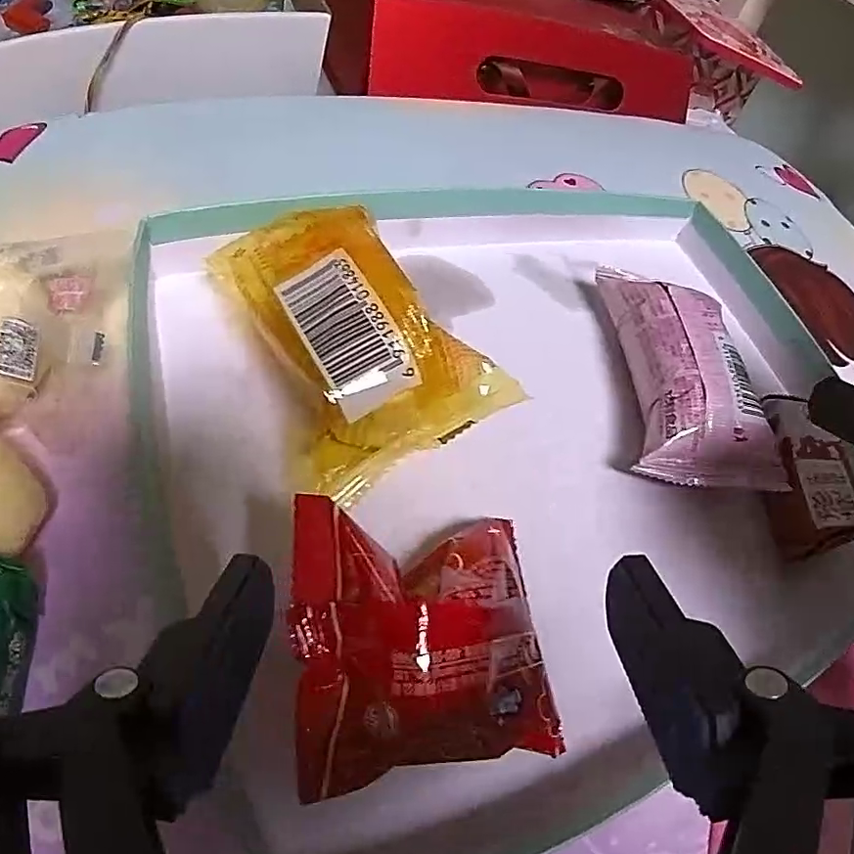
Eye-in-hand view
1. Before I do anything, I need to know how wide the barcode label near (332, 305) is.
2.4 centimetres.
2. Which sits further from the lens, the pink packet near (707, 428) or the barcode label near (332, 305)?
The pink packet.
